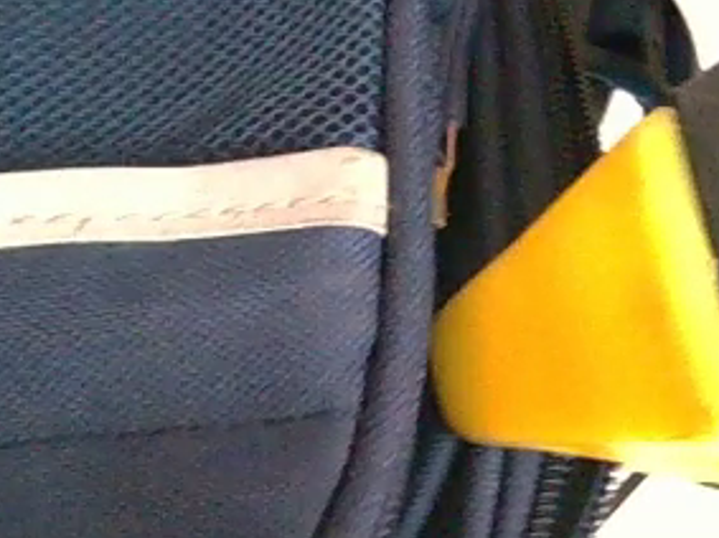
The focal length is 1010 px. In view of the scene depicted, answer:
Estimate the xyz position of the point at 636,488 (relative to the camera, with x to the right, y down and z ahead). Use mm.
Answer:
(67, 53, 237)

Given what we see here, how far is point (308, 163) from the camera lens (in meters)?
0.108

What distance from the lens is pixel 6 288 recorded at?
10.4 centimetres

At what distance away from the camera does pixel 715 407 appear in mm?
90

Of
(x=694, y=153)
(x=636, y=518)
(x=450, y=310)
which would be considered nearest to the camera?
(x=694, y=153)

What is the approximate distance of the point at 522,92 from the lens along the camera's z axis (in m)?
0.132

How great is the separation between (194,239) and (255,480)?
0.026m

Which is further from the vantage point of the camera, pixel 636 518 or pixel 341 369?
pixel 636 518

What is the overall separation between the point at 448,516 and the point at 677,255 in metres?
0.039

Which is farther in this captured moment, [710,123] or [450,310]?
[450,310]

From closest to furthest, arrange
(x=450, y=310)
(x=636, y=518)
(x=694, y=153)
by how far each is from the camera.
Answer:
1. (x=694, y=153)
2. (x=450, y=310)
3. (x=636, y=518)

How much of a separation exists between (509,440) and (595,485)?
1.4cm

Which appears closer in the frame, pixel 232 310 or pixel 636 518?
pixel 232 310

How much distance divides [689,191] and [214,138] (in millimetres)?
49

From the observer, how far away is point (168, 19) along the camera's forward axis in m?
0.110

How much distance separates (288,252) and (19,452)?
1.35 inches

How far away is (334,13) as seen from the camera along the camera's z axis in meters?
0.112

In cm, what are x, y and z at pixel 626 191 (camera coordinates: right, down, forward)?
(2.6, -0.8, 10.0)

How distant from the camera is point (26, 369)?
102mm

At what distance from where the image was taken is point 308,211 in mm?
107

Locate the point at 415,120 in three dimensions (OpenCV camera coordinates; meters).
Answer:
(0.006, -0.016, 0.113)

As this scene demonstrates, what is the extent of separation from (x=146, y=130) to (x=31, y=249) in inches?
0.67

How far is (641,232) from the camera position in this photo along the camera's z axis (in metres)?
0.098
